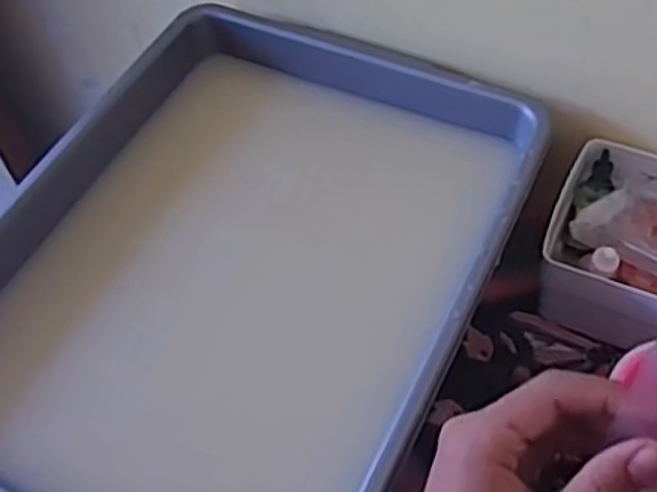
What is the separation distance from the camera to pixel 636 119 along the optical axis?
0.544 meters

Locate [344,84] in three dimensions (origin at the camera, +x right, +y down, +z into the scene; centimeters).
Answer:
(1.2, -12.0, 61.7)

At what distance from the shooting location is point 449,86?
58.4 centimetres

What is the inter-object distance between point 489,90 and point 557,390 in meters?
0.283

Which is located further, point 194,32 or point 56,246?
point 194,32

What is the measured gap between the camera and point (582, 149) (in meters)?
0.590

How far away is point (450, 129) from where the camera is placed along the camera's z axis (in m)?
0.583

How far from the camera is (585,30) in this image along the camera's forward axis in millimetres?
524

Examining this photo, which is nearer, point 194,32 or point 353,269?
point 353,269

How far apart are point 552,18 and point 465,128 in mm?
96

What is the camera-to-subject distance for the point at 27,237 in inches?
22.21

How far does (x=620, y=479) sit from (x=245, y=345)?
0.279m

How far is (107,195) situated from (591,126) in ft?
1.127

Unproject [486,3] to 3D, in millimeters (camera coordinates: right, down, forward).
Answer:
(106, -163, 548)

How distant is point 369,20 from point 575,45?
0.150m

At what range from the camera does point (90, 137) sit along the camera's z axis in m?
0.594

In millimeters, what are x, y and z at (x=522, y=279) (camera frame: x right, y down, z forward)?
(142, 24, 607)

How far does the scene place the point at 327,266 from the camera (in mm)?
576

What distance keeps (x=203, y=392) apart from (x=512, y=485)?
25.0 centimetres

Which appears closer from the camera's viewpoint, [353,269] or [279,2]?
[353,269]

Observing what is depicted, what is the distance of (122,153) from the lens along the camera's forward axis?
61.4cm
